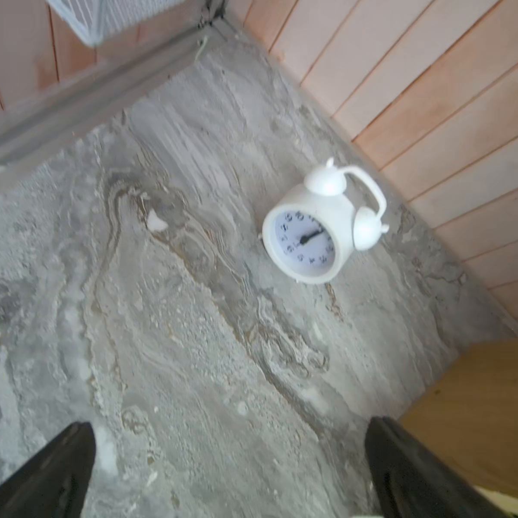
- how far is the white alarm clock off the gripper centerline, left or right?
A: 8 cm to the left B: 8 cm to the right
- B
- Distance the end effector must still advance to come level with the white alarm clock?
A: 19 cm B: 101 cm C: 33 cm D: 58 cm
- A
